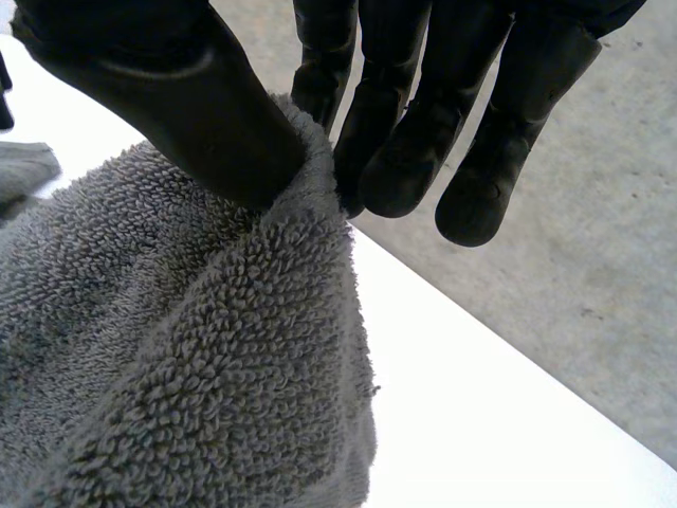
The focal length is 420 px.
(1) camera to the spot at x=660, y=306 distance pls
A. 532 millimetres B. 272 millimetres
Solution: A
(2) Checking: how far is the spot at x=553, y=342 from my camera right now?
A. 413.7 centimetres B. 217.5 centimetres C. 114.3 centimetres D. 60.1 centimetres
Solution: D
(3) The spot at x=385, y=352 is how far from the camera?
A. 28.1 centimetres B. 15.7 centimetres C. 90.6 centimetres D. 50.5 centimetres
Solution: D
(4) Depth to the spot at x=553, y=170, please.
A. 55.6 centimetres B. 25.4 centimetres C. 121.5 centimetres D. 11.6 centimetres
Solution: A
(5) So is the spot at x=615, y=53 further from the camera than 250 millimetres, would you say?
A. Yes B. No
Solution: A
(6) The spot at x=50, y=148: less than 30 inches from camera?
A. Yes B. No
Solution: A
